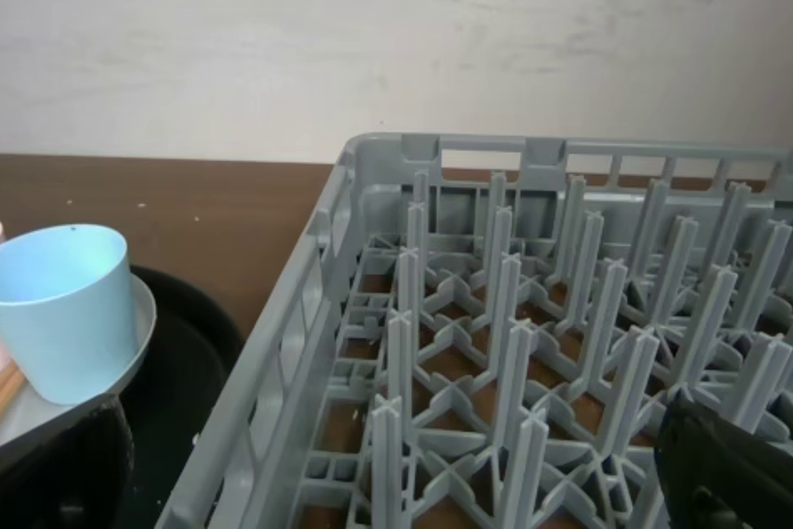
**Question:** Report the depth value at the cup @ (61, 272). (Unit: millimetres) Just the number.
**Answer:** 306

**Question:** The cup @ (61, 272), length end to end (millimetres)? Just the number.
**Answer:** 100

